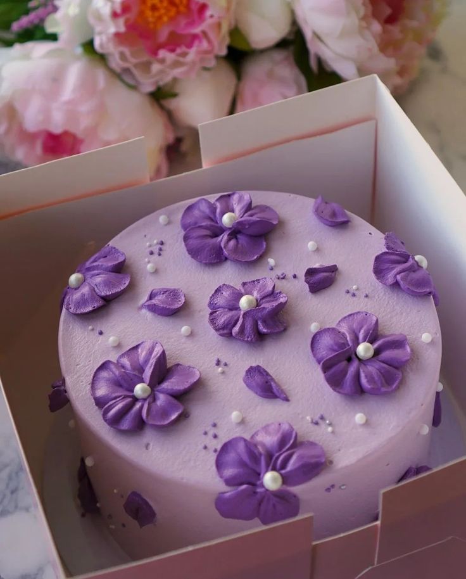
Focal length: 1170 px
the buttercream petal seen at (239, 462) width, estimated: 2.0 cm.
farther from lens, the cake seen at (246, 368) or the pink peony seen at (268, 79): The pink peony.
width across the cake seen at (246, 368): 16.3 cm.
